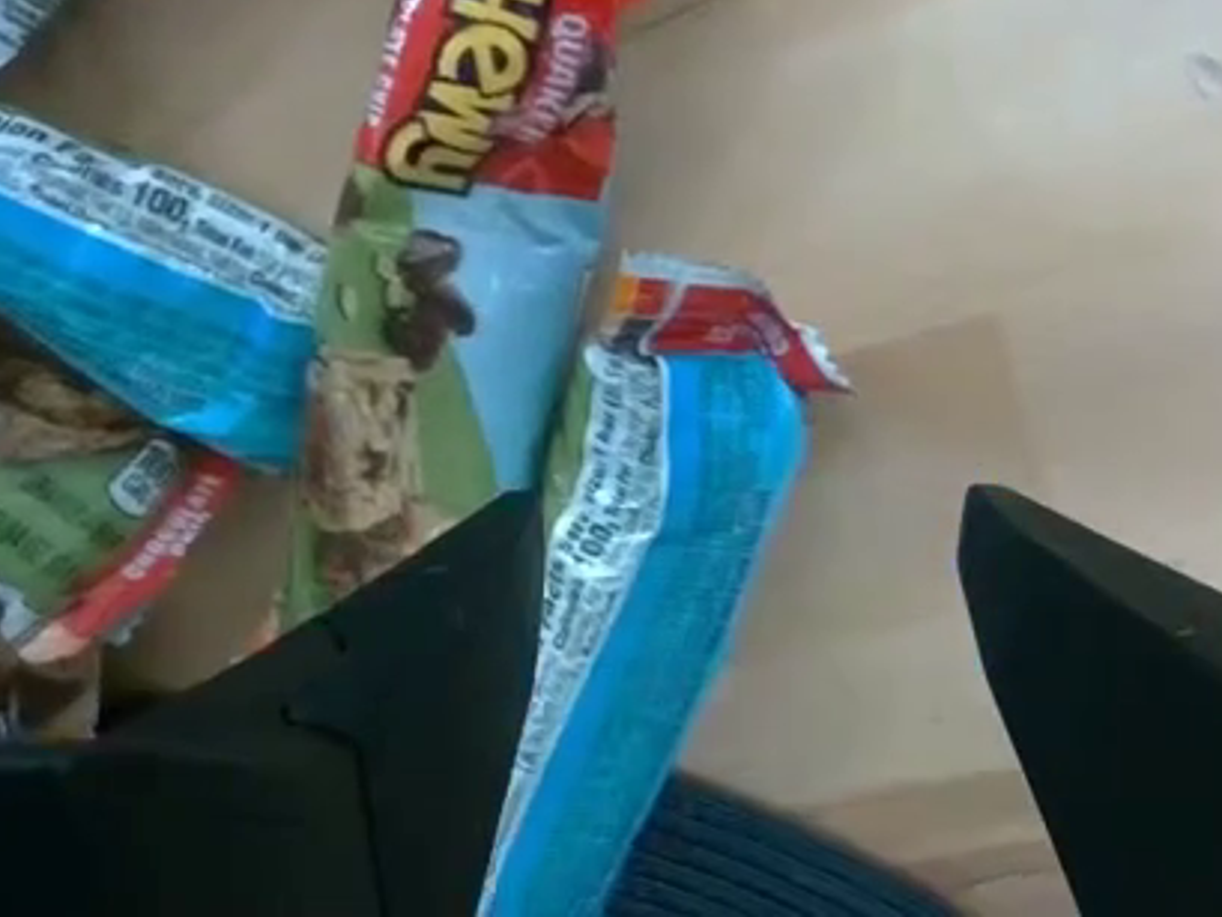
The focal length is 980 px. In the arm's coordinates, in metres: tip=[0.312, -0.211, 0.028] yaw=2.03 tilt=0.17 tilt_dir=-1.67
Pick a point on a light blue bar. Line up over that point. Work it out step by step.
Light blue bar: pixel (673, 515)
Going straight down, the gripper lands at: (783, 481)
Gap right in the picture ≈ -0.013 m
Gap up in the picture ≈ -0.004 m
Picture right, in the arm's axes = (cos(yaw), sin(yaw)) = (cos(2.03), sin(2.03)) = (-0.443, 0.896)
Picture up, in the arm's axes = (-sin(yaw), cos(yaw)) = (-0.896, -0.443)
Move = gap right × picture right + gap up × picture up = -0.013 × (-0.443, 0.896) + (-0.004) × (-0.896, -0.443) = (0.009, -0.010) m
New position = tip + move = (0.312, -0.211) + (0.009, -0.010) = (0.321, -0.221) m
Length of the move = √(0.009² + (-0.010)²) = 0.013 m
Lined up before moving (within 0.02 m)? 0.013 < 0.02, so yes
